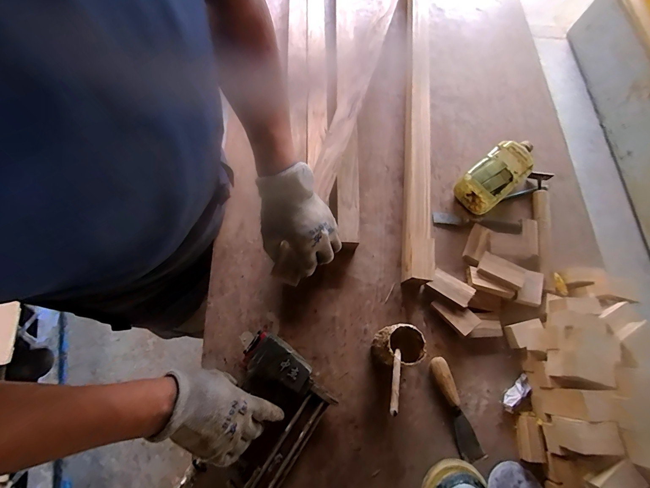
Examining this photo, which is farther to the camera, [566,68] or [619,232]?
[566,68]

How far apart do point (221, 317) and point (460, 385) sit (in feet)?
1.458

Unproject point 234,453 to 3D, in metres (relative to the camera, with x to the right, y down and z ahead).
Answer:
(-0.123, 0.285, 0.413)

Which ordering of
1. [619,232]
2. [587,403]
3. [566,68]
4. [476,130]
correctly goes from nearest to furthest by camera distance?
[587,403], [476,130], [619,232], [566,68]

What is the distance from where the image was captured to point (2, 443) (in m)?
0.266

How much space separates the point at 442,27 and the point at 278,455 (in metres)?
1.086

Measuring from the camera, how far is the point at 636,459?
41.9 centimetres

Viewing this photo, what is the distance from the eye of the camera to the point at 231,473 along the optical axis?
1.491 feet

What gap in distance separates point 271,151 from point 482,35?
860 millimetres

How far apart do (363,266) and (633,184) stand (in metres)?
1.814

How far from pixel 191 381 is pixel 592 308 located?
67.0 centimetres

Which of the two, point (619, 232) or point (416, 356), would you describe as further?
point (619, 232)

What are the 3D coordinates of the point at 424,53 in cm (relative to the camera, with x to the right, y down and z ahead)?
(25.2, -48.3, 77.1)

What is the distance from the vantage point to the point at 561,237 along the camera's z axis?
0.645m

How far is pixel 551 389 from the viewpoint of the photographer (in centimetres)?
51.0

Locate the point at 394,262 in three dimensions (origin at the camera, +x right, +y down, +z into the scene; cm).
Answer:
(14.1, 3.7, 61.3)

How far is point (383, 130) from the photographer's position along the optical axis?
729mm

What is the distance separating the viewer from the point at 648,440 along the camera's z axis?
0.422 meters

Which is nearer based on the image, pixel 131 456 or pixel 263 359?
pixel 263 359

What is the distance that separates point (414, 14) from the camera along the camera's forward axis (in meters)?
0.790

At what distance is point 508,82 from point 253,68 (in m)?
0.738

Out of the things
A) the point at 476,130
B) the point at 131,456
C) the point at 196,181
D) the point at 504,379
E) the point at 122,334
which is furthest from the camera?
the point at 122,334

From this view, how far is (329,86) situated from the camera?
692 millimetres
